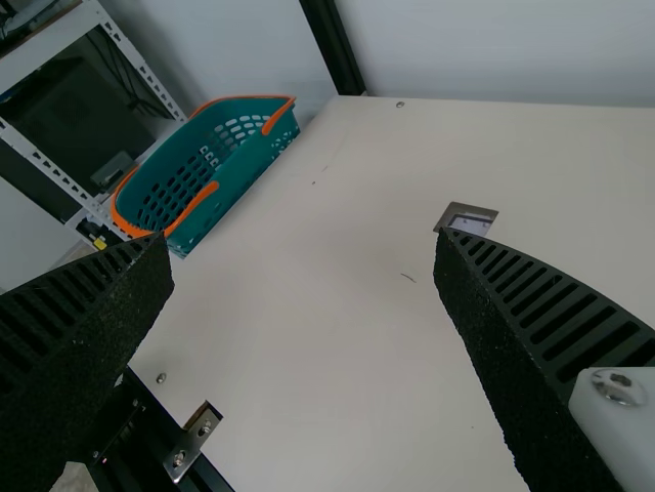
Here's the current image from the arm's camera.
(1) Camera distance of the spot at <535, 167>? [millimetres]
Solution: Maybe 486 millimetres.
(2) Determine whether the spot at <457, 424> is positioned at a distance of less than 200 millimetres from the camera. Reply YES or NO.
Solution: NO
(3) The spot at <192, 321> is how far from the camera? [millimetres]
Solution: Estimated at 565 millimetres.
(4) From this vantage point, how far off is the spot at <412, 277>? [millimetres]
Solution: Maybe 461 millimetres.
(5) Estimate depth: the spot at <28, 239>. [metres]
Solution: 2.18 metres or so.
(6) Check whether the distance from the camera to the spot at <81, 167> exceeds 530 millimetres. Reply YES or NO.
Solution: YES
